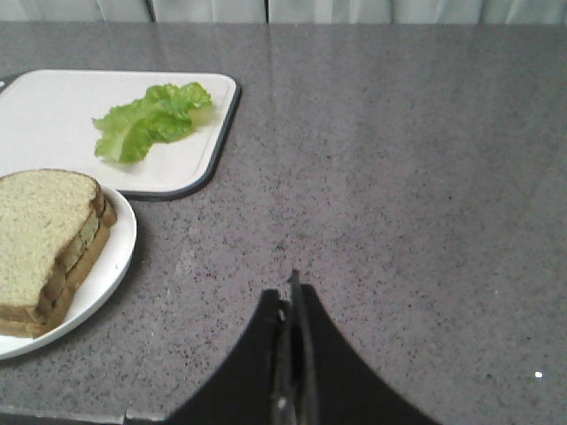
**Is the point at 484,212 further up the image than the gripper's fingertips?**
Yes.

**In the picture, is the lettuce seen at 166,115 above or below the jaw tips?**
In the picture, the lettuce seen at 166,115 is above the jaw tips.

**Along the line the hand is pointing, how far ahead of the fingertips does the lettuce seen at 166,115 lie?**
38.2 centimeters or so.

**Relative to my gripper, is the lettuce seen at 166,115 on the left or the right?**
Left, as far as I can tell.

